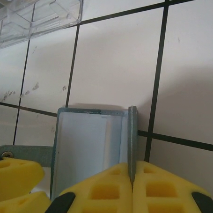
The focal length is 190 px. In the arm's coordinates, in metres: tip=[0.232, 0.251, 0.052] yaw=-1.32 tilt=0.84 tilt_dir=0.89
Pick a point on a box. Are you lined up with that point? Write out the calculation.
Box: at (31, 9)
Going straight down, the gripper lands at: (166, 162)
Gap right in the image ≈ -0.180 m
Gap up in the image ≈ 0.193 m
Image right, in the arm's axes = (cos(yaw), sin(yaw)) = (cos(-1.32), sin(-1.32)) = (0.248, -0.969)
Image up, in the arm's axes = (-sin(yaw), cos(yaw)) = (0.969, 0.248)
Move = gap right × image right + gap up × image up = -0.180 × (0.248, -0.969) + 0.193 × (0.969, 0.248) = (0.142, 0.222) m
Goal = tip + move = (0.232, 0.251) + (0.142, 0.222) = (0.374, 0.473) m
Length of the move = √(0.142² + 0.222²) = 0.264 m
Lined up (within 0.02 m)? 0.264 ≥ 0.02, so no
